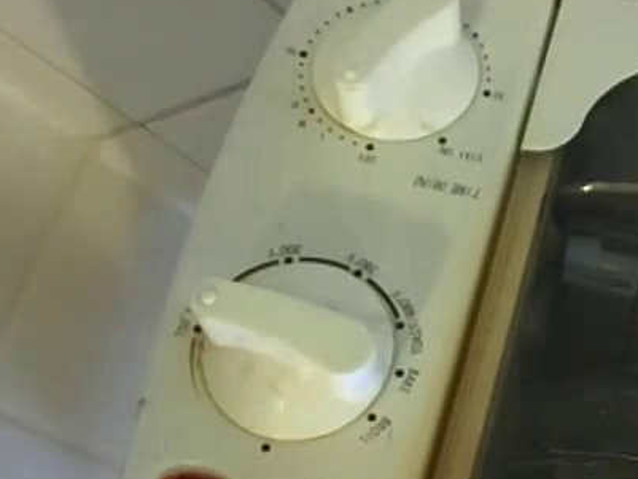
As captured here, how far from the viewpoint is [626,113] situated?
270 millimetres

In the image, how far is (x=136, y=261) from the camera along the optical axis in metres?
0.505

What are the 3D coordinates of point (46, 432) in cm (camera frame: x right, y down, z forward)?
(-9.9, 7.3, 46.9)

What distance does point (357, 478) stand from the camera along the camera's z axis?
0.758 ft

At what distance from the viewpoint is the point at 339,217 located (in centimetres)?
25.8

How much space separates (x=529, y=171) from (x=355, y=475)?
8.1 centimetres

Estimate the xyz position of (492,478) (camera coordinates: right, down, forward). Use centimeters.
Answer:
(3.6, 5.0, 24.1)

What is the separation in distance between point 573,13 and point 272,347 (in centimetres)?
11.6

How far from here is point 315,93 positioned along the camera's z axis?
27.5 centimetres

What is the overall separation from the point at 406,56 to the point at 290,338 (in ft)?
0.239

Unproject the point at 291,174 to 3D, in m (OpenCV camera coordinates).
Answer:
(-0.005, -0.014, 0.265)

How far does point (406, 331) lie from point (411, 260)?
0.055 feet

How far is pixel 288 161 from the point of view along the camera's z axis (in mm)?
266

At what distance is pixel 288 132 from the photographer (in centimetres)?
27.0

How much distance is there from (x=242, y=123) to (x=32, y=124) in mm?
229

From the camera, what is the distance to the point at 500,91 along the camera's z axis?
0.272 meters

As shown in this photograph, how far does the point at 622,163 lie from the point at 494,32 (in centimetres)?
4.4

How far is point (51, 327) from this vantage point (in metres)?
0.476
